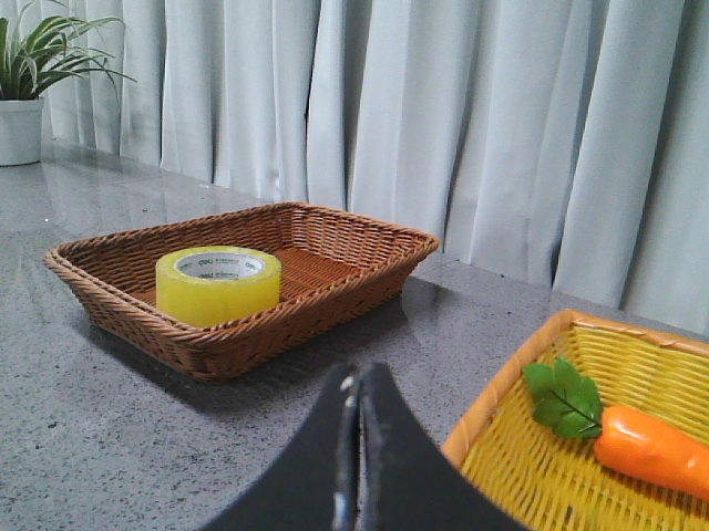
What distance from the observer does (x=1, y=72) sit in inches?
41.66

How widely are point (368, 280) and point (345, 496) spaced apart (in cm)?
41.8

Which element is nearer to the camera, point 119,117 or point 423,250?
point 423,250

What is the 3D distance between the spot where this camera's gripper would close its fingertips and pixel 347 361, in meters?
0.359

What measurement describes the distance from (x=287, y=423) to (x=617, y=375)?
0.827 ft

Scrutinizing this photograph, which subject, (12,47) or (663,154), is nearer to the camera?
(663,154)

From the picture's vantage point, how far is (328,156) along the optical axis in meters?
0.856

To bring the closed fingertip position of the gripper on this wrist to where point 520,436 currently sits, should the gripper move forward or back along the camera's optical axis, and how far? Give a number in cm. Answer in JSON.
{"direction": "forward", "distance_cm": 21.4}

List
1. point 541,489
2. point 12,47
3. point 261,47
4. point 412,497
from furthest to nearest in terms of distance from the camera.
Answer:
point 12,47 → point 261,47 → point 541,489 → point 412,497

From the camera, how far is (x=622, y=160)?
59.1cm

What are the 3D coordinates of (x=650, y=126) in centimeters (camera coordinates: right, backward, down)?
(30.8, -57.8, -13.5)

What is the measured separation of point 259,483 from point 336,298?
0.400 metres

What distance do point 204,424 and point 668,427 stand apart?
0.301m

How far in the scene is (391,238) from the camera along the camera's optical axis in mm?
637

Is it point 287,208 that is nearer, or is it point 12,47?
point 287,208

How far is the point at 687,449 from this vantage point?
32.4cm

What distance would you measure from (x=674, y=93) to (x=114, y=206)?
791 millimetres

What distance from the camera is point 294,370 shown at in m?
0.450

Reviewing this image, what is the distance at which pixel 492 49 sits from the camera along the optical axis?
67.9cm

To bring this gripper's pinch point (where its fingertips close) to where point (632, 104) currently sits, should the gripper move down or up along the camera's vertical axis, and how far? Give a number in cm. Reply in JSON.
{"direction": "up", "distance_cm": 18.8}

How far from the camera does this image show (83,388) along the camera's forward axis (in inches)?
16.03

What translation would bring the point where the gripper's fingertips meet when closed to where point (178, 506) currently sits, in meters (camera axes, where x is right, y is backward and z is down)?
(-0.102, -0.191, 0.110)

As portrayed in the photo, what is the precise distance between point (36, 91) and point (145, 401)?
3.149ft

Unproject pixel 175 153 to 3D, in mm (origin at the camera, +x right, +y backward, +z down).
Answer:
(-382, -1135, -210)

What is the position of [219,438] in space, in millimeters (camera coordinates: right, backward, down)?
(-93, -365, 124)

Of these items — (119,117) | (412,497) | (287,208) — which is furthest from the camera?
(119,117)

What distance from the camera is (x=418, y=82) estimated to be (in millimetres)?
728
